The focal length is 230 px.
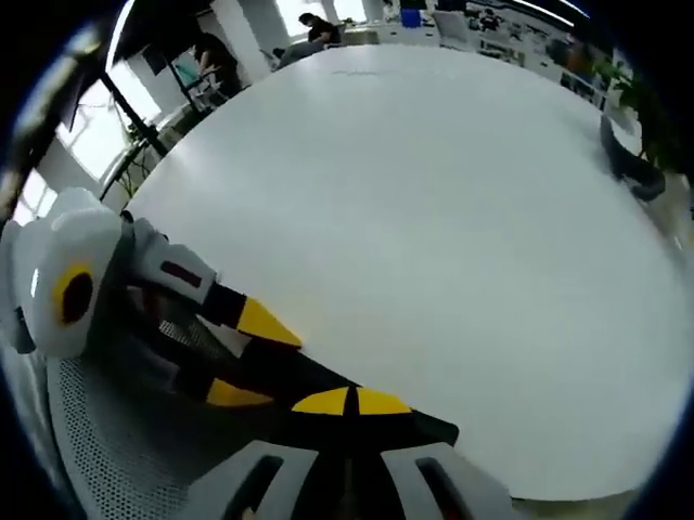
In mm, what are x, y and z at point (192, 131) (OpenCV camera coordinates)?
(-510, -479, 498)

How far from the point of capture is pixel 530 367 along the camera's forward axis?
0.360ft

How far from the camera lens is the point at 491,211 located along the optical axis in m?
0.163

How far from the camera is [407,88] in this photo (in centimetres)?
29.5

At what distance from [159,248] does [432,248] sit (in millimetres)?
179

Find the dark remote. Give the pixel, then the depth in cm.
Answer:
[315,374], 13.7 cm

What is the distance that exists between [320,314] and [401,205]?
11.2 centimetres

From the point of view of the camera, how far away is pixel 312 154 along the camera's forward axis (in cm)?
24.3

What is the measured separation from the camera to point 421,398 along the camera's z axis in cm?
12.3

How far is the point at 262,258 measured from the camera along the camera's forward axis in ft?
0.631

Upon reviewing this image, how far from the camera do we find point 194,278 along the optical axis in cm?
10.3

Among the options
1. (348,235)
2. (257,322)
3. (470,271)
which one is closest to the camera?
(257,322)

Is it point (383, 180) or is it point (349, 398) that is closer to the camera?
point (349, 398)

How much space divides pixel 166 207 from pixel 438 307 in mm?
443

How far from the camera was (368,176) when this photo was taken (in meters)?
0.207

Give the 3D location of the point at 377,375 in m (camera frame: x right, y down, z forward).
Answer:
(0.018, 0.062, 0.135)

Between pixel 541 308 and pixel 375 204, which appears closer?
pixel 541 308

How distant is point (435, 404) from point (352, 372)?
2.27 inches
